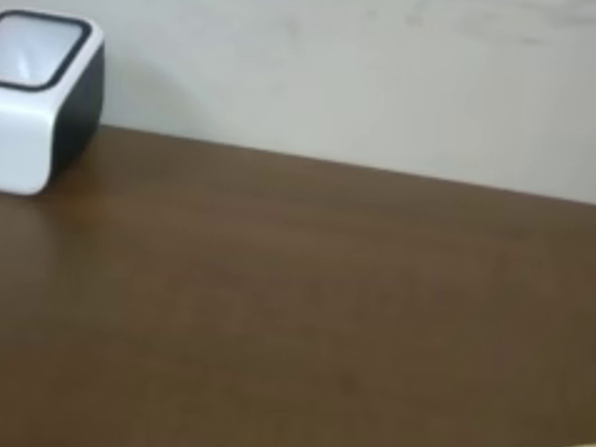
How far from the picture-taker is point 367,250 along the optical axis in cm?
52.2

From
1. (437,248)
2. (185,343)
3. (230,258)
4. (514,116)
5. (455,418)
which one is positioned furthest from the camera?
(514,116)

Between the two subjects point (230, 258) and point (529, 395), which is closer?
point (529, 395)

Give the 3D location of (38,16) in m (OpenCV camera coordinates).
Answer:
(-0.185, -0.148, 0.575)

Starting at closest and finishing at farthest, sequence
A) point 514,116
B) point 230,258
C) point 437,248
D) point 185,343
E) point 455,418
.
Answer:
point 455,418 → point 185,343 → point 230,258 → point 437,248 → point 514,116

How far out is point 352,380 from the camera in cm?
40.3

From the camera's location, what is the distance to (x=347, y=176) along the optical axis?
61.8cm

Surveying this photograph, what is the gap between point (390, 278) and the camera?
19.44 inches

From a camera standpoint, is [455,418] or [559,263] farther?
[559,263]

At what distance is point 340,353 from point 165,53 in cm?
30.8

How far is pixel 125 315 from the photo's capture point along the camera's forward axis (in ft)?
1.40

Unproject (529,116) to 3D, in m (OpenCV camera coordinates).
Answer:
(0.172, -0.079, 0.605)

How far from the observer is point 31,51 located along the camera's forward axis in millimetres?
546

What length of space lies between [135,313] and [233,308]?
0.174ft

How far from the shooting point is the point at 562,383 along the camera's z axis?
0.42 m

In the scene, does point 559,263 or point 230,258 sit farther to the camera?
point 559,263

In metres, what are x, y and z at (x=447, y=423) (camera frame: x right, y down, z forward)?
(0.071, 0.094, 0.383)

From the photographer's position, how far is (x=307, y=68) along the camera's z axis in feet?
2.01

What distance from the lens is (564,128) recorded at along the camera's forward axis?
0.60 metres

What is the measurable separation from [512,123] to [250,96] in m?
0.20

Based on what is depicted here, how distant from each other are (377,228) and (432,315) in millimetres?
101

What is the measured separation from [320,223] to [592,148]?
221 millimetres

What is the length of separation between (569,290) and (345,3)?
0.831 feet
